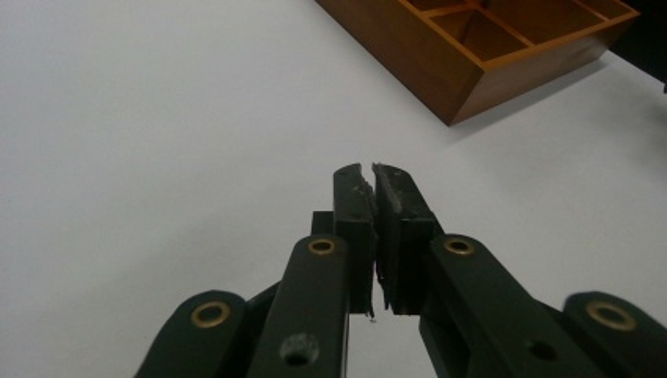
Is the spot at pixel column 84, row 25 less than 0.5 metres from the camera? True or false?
true
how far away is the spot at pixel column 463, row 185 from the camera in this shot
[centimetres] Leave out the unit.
22.3
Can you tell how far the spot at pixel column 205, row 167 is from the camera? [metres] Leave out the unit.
0.193
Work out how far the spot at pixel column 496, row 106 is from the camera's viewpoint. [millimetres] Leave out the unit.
283
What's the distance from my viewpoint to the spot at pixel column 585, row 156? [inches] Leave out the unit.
10.5
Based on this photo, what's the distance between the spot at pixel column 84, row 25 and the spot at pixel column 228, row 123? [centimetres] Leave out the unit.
14.2
